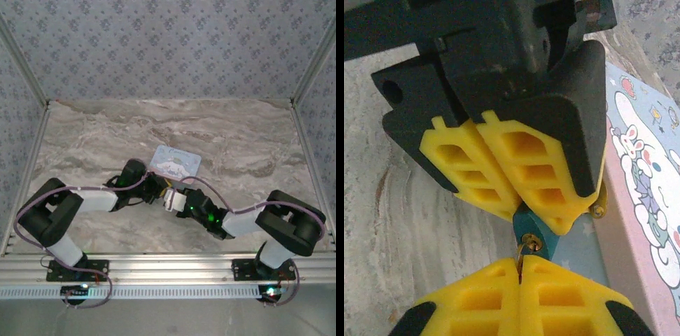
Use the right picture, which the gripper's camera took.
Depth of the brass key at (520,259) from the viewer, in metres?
0.089 m
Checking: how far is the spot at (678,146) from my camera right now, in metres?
0.179 m
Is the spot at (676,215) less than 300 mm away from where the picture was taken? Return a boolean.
true
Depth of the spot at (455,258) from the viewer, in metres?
0.140 m
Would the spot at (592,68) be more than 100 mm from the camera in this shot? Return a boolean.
false
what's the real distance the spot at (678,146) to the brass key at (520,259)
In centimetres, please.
14.8 cm
